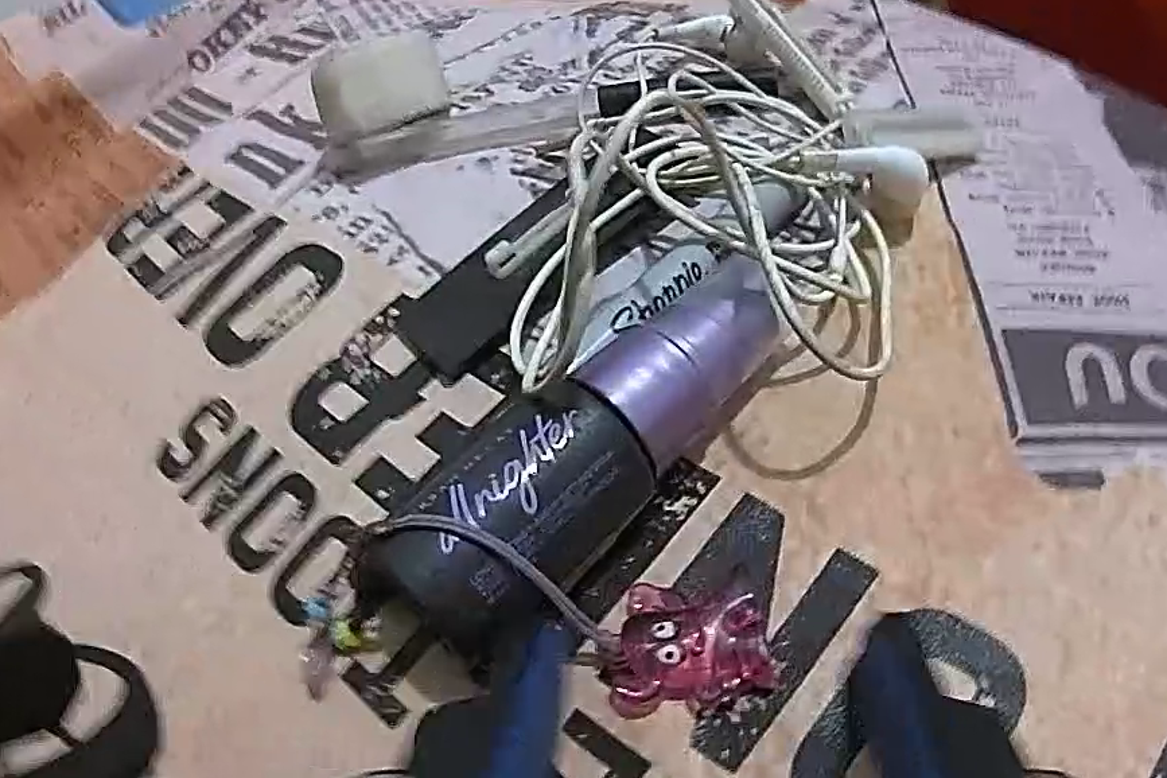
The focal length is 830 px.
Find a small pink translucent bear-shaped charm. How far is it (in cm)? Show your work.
Location: (700, 650)
Opposite edges: (602, 656), (764, 630)
Size in pixels = √((764 - 602)² + (656 - 630)²) = 164 px
True size ≈ 2.6 cm
Distance = focal length × true size / size in pixels = 830 × 2.6 / 164 = 13.2 cm
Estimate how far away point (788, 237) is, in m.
0.177
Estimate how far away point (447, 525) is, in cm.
11.8
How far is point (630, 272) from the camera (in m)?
0.178
